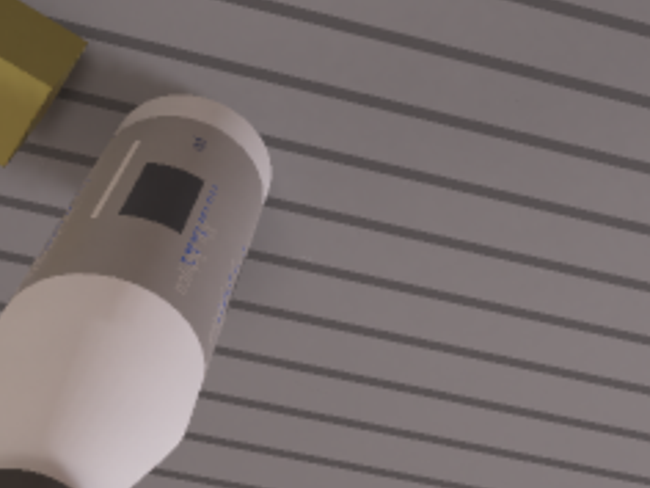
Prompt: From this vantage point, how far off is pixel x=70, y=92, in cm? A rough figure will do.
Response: 37 centimeters

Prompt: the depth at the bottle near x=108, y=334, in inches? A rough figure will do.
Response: 11 inches

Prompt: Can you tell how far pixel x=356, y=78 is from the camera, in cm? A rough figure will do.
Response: 35 centimeters

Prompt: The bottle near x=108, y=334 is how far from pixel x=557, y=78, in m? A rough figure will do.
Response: 0.16 meters

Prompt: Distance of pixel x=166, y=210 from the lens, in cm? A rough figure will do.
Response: 31 centimeters

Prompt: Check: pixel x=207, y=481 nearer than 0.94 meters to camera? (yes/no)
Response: Yes

